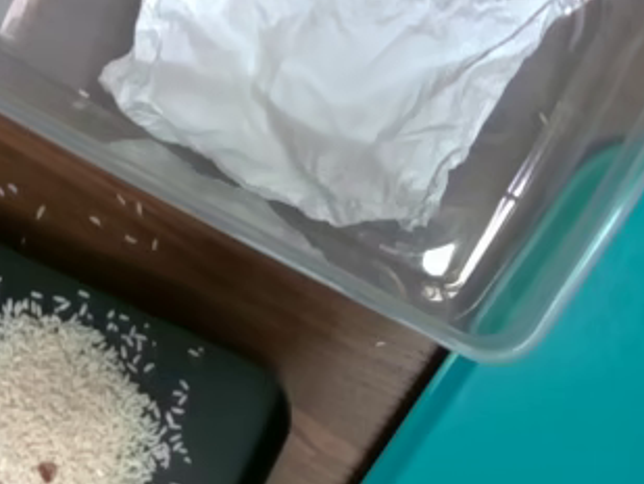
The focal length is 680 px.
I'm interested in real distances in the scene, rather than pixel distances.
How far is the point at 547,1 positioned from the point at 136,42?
0.161 meters

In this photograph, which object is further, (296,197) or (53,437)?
(53,437)

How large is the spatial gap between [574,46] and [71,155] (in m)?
0.245

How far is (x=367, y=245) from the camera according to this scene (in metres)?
0.325

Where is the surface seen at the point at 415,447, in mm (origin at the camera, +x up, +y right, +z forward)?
(-102, 46, 332)

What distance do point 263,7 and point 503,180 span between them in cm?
13.6

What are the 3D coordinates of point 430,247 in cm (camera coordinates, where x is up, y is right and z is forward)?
(-0.3, 5.1, 32.4)

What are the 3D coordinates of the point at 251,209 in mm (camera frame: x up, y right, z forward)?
(15, -34, 328)

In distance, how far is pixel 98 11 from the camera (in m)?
0.327

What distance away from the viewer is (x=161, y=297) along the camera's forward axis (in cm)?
33.7

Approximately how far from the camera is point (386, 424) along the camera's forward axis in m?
0.335

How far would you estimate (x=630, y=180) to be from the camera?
21.9cm

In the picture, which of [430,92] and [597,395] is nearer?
[430,92]

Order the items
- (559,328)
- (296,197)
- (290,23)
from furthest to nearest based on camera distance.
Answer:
(559,328) → (296,197) → (290,23)

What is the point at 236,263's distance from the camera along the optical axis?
33.4 cm

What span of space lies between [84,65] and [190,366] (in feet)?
0.511

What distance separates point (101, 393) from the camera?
1.105 ft

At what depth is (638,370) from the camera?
0.325 meters

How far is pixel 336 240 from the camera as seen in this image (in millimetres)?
327

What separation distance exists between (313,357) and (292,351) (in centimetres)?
1.1

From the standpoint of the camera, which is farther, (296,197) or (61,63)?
(61,63)

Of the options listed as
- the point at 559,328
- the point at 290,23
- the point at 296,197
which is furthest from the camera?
the point at 559,328

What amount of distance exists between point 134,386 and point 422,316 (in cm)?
17.0
